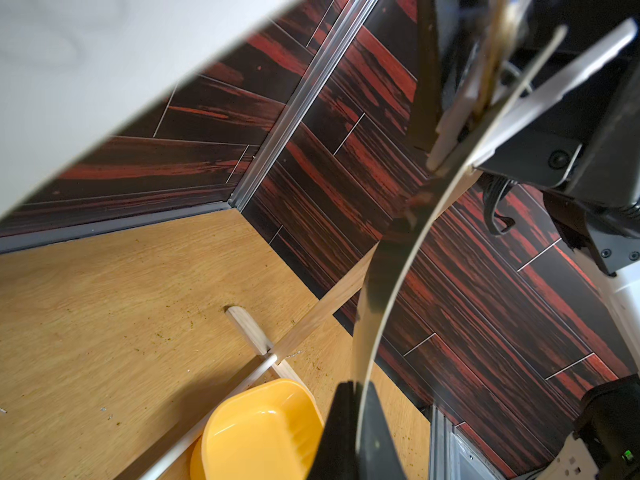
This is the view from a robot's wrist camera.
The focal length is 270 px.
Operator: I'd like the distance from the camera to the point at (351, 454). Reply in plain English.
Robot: The depth of the point at (351, 454) is 6.1 cm.
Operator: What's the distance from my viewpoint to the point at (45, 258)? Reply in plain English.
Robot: In camera coordinates, the point at (45, 258) has a depth of 38.6 cm.
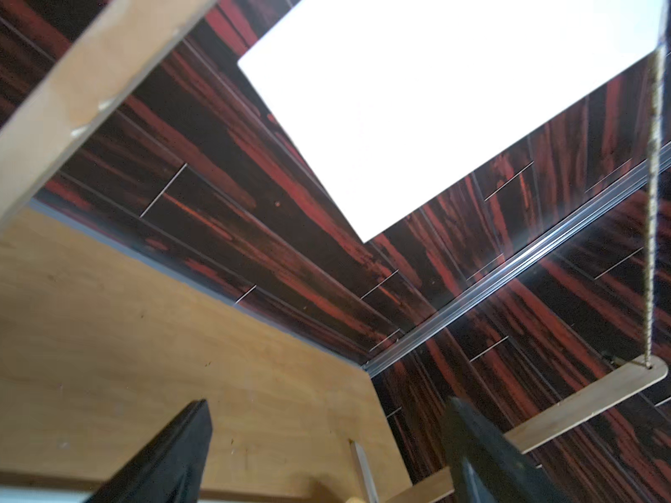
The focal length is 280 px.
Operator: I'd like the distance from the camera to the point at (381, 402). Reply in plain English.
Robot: The depth of the point at (381, 402) is 81.1 cm.
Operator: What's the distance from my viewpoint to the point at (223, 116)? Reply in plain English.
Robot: In camera coordinates, the point at (223, 116) has a depth of 35.1 cm.
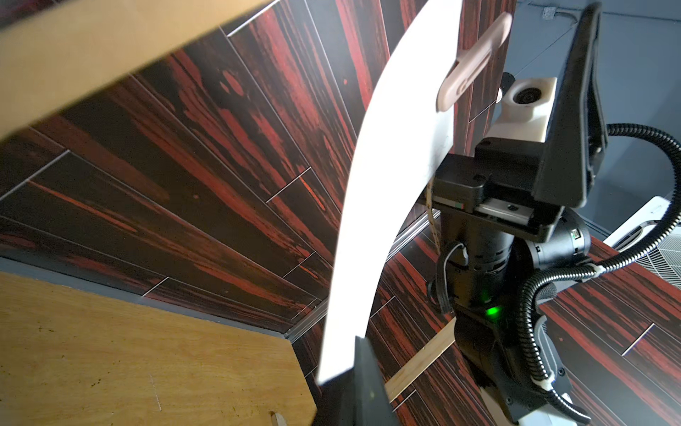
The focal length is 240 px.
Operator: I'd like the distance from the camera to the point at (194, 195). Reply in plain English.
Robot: The depth of the point at (194, 195) is 37.7 cm.
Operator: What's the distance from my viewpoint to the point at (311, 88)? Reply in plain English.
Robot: In camera coordinates, the point at (311, 88) has a depth of 37.3 cm.
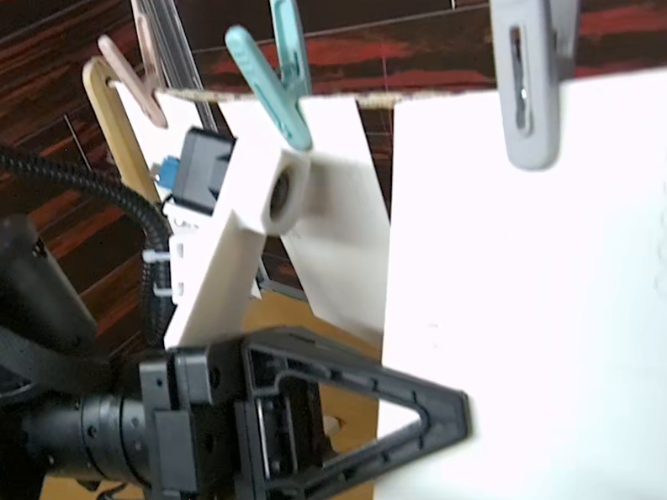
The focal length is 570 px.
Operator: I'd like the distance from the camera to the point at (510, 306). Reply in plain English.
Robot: The depth of the point at (510, 306) is 20.0 cm.
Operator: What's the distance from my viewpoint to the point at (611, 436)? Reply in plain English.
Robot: In camera coordinates, the point at (611, 436) has a depth of 19.7 cm.
